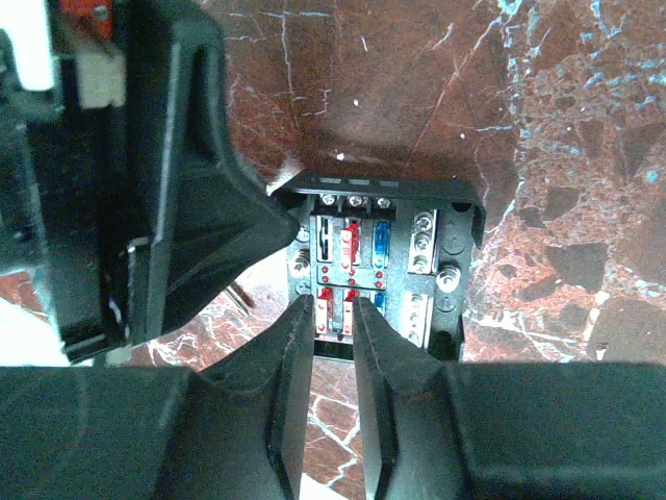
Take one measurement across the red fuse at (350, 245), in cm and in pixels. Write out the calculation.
True size ≈ 2.1 cm
Endpoints: (350, 224), (350, 270)
Size in pixels = 270 - 224 = 46 px
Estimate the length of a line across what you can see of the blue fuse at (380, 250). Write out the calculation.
True size ≈ 2.1 cm
Endpoints: (380, 268), (382, 221)
Size in pixels = √((382 - 380)² + (268 - 221)²) = 47 px
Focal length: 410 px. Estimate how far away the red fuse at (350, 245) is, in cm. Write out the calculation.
Distance = focal length · true size / size in pixels = 410 · 2.1 / 46 = 18.7 cm
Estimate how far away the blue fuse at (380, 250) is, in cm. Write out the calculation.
Distance = focal length · true size / size in pixels = 410 · 2.1 / 47 = 18.3 cm
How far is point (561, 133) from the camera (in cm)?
16.8
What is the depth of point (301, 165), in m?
0.20
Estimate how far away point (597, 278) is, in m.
0.19
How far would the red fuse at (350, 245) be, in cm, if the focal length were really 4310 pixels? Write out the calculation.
Distance = focal length · true size / size in pixels = 4310 · 2.1 / 46 = 196.8 cm
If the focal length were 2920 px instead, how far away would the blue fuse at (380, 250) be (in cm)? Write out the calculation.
Distance = focal length · true size / size in pixels = 2920 · 2.1 / 47 = 130.5 cm
